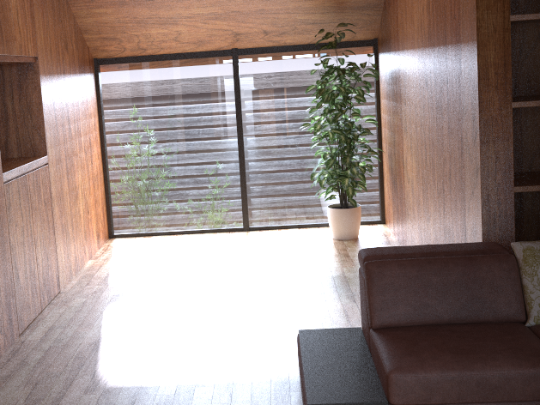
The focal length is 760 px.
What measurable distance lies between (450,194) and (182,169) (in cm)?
297

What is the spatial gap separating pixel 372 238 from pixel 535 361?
3.29 m

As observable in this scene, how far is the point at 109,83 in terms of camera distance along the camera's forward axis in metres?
6.37

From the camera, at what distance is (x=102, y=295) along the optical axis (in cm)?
488

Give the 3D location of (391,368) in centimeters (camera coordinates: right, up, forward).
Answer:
(43, -59, 277)

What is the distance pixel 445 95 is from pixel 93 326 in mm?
2310

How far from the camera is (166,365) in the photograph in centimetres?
367

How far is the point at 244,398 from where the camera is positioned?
328 centimetres

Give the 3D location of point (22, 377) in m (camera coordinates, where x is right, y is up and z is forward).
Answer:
(-1.18, -0.83, 3.61)

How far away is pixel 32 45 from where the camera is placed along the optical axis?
4635mm

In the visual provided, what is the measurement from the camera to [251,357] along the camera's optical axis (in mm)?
3734

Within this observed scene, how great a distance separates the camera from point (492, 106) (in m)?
3.42

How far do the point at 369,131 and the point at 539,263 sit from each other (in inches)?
113

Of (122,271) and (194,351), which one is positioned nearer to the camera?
(194,351)

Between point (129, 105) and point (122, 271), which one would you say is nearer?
point (122, 271)

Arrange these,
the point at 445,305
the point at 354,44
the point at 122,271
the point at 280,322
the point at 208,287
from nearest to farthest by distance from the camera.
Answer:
the point at 445,305 → the point at 280,322 → the point at 208,287 → the point at 122,271 → the point at 354,44

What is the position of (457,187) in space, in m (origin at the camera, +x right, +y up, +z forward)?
(0.94, 0.08, 3.93)

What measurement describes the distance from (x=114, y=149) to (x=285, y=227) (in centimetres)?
162

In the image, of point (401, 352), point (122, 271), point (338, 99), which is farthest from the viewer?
point (338, 99)

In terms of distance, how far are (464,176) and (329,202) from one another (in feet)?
9.27

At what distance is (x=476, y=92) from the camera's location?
343 centimetres

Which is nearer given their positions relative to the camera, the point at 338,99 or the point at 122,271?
the point at 122,271

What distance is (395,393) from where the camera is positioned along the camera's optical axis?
9.01 feet
